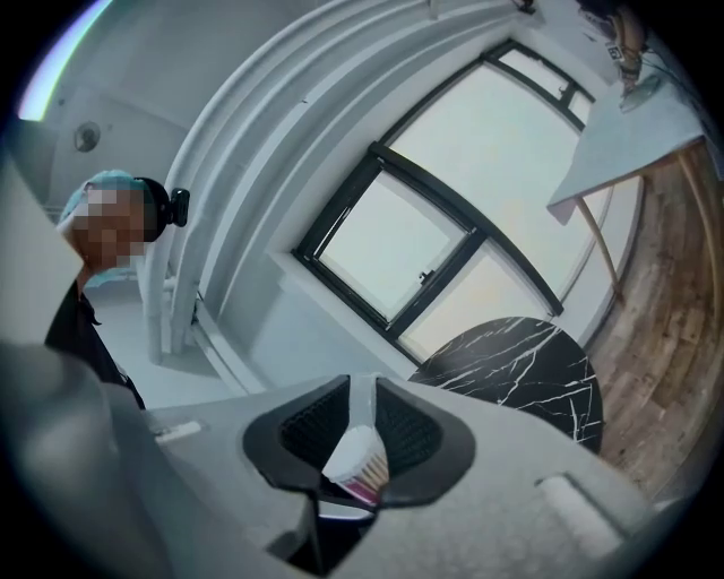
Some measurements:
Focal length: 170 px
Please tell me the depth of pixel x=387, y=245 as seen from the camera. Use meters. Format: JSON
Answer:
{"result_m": 1.100}
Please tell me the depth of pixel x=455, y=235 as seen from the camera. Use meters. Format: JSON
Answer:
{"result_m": 0.997}
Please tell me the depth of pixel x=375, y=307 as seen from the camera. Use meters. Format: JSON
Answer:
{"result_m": 1.167}
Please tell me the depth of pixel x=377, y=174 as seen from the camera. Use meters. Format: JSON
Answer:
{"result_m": 1.002}
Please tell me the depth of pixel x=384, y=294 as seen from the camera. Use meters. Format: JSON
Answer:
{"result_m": 1.148}
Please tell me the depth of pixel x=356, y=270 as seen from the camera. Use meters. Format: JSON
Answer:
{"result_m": 1.167}
